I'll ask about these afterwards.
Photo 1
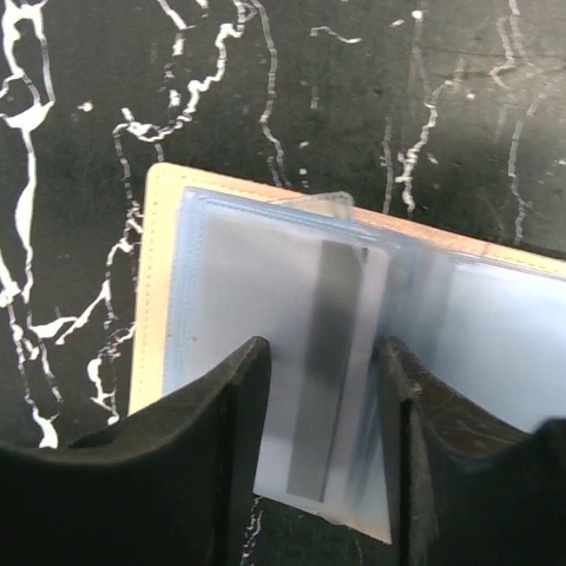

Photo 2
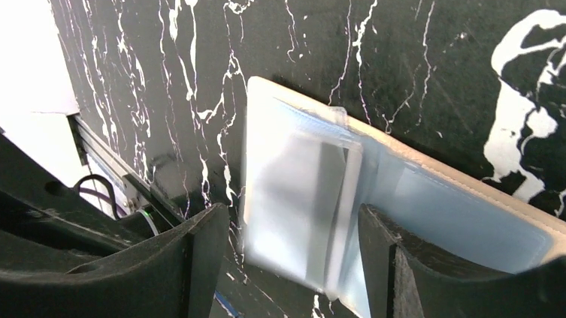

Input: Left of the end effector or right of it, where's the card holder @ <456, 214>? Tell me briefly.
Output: From what I can see, right.
